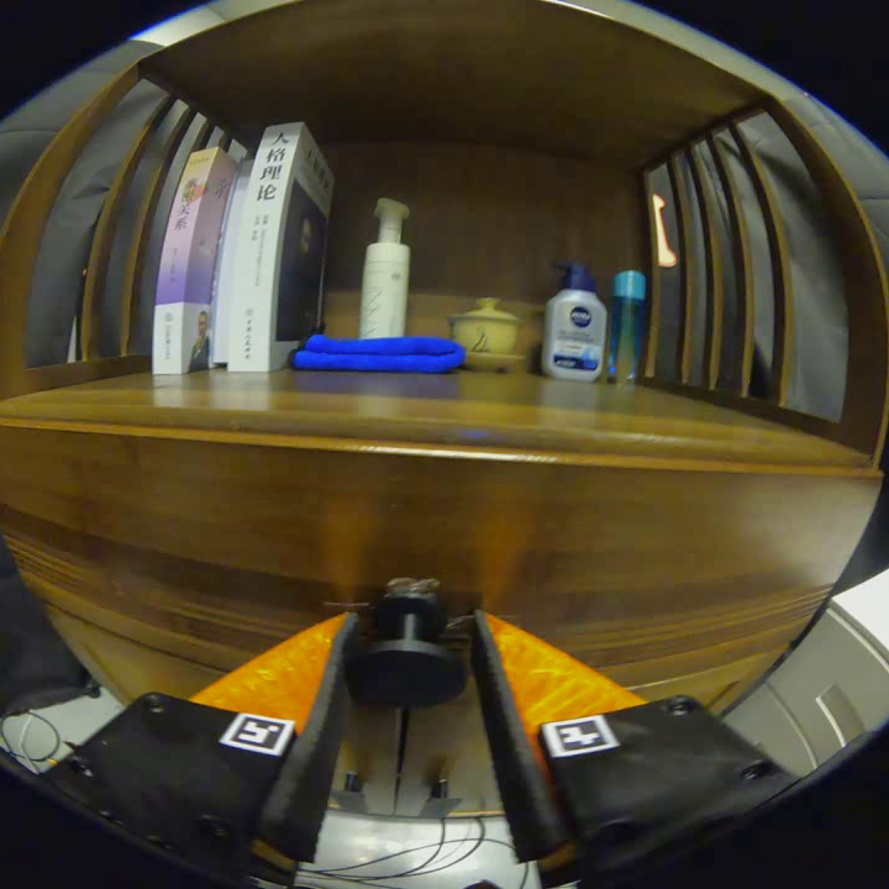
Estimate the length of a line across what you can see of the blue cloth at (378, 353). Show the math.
Actual size ≈ 13.2 cm
Edge pixels: (295, 352), (464, 356)
Apparent size = √((464 - 295)² + (356 - 352)²) = 169 px
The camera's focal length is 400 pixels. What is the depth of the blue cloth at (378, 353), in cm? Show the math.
Distance = focal length · actual size / apparent size = 400 · 13.2 / 169 = 31.2 cm
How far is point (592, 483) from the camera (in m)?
0.125
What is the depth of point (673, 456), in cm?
12.4
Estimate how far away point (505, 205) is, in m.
0.391
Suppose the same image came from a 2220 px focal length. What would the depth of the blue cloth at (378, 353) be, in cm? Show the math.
Distance = focal length · actual size / apparent size = 2220 · 13.2 / 169 = 173.4 cm
